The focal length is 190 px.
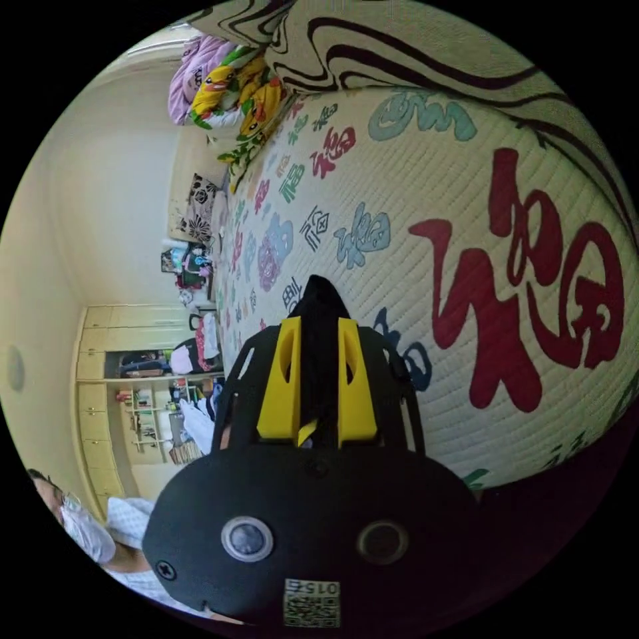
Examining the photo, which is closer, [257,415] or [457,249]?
[257,415]

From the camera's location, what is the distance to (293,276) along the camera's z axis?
310mm

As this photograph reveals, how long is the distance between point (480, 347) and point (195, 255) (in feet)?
7.397

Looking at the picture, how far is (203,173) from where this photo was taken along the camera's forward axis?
3.639ft

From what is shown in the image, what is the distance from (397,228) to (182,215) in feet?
7.165

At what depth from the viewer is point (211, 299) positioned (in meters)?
2.082

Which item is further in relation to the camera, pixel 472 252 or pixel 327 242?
pixel 327 242

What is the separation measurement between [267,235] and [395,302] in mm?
375

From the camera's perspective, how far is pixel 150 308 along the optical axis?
7.327 feet

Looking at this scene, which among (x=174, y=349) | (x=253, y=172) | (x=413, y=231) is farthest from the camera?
(x=174, y=349)

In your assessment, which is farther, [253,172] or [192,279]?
[192,279]

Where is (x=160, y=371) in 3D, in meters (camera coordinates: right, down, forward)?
(-2.235, 0.688, 2.054)

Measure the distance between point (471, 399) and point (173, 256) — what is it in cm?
250.4

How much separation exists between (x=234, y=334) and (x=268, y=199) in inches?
21.75

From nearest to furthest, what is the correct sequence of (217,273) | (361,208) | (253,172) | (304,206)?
(361,208) → (304,206) → (253,172) → (217,273)

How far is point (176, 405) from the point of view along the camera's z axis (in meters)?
2.037

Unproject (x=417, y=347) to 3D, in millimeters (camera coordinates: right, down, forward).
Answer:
(84, 20, 144)

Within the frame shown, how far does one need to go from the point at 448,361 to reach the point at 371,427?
101 mm

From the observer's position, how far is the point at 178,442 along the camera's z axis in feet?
5.867

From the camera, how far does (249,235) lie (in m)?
0.549

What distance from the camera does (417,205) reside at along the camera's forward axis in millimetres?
136

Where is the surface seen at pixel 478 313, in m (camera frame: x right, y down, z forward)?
(0.113, -0.007, 0.102)

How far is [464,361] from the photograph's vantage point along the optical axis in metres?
0.110
